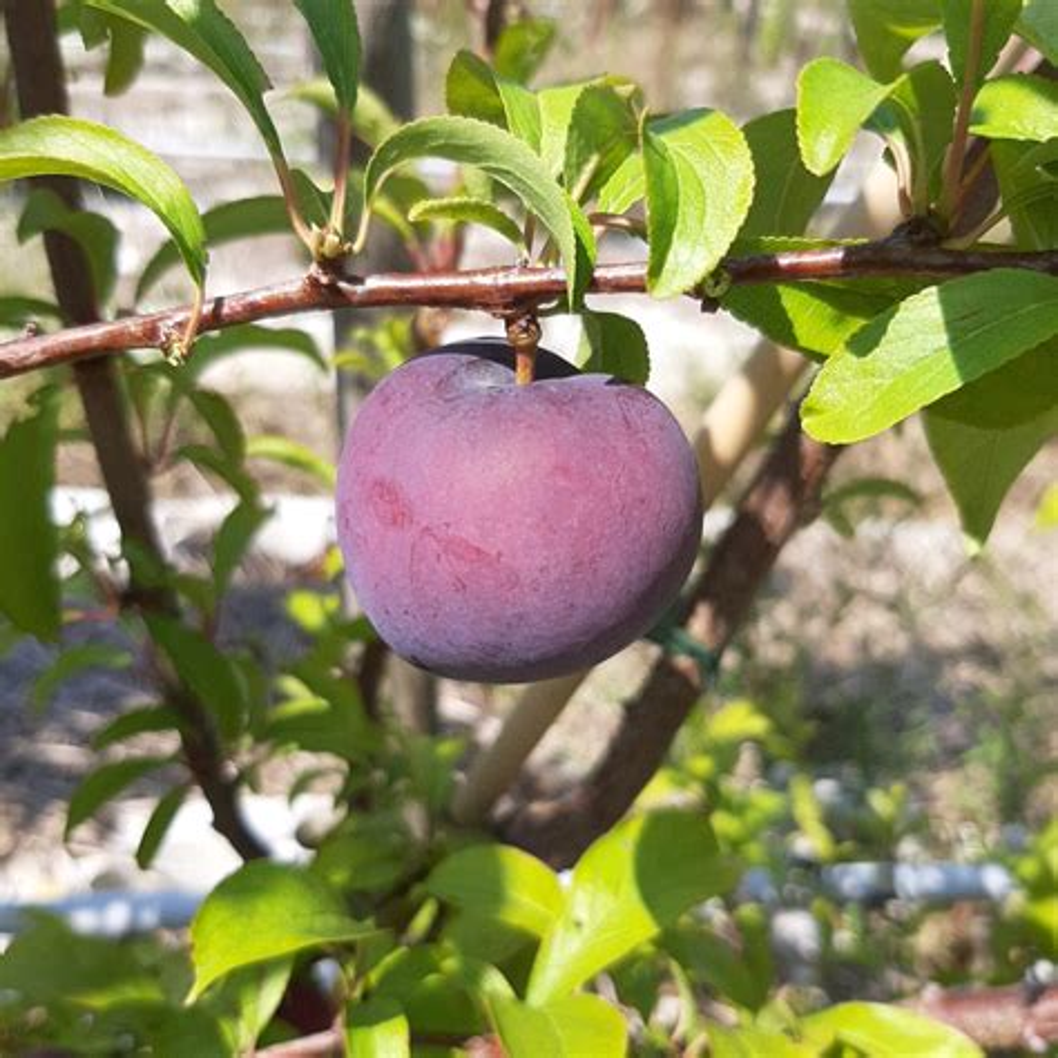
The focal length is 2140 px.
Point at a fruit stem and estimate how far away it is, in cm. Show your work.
Pixel: (523, 344)
Endpoints: (523, 313), (525, 385)
Size in the image = sqrt((525 - 523)**2 + (385 - 313)**2) = 72 px
True size ~ 1.0 cm
Depth = focal length * true size / size in the image = 2140 * 1.0 / 72 = 29.7 cm
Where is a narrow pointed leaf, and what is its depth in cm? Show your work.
Pixel: (496, 166)
Endpoints: (402, 128), (592, 244)
Size in the image = sqrt((592 - 402)**2 + (244 - 128)**2) = 223 px
True size ~ 3.0 cm
Depth = focal length * true size / size in the image = 2140 * 3.0 / 223 = 28.8 cm
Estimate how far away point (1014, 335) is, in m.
0.287
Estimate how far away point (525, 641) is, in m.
0.310
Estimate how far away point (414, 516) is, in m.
0.307
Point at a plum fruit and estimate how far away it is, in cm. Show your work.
Pixel: (512, 514)
Endpoints: (338, 492), (699, 536)
Size in the image = sqrt((699 - 338)**2 + (536 - 492)**2) = 364 px
True size ~ 5.3 cm
Depth = focal length * true size / size in the image = 2140 * 5.3 / 364 = 31.2 cm
